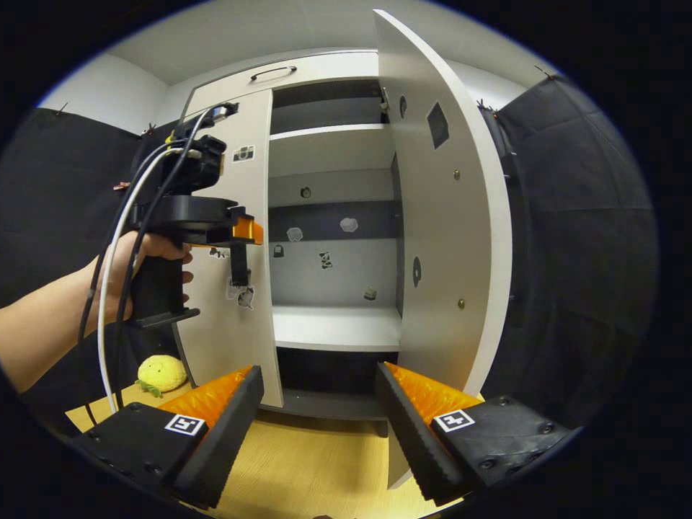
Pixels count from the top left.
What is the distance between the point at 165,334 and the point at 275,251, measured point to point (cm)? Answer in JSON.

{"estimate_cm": 86.8}

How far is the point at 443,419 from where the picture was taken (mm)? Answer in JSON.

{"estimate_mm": 68}

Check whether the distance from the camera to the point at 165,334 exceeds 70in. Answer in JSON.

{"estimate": false}

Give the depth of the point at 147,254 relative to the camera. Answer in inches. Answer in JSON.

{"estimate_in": 5.7}

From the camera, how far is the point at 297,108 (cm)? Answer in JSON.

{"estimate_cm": 49.0}

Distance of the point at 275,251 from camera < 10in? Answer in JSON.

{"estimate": false}

